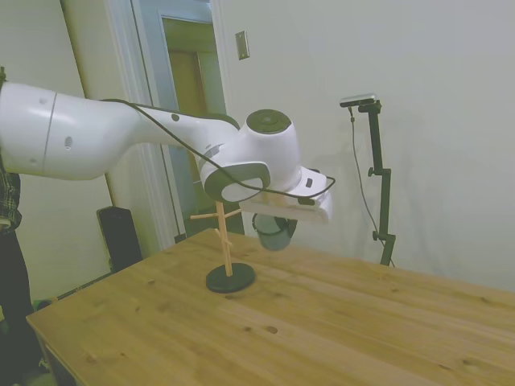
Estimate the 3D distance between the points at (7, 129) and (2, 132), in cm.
0.5
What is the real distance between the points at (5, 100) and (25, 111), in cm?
2.1
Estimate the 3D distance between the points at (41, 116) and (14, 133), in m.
0.033
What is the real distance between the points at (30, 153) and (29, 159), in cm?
0.9
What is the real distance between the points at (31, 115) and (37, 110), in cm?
0.8
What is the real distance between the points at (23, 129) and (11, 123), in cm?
1.2
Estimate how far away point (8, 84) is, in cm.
35.8
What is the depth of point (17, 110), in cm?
34.4
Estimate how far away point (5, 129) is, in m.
0.338
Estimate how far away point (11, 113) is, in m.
0.341
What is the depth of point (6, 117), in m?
0.338
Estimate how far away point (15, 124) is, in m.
0.342
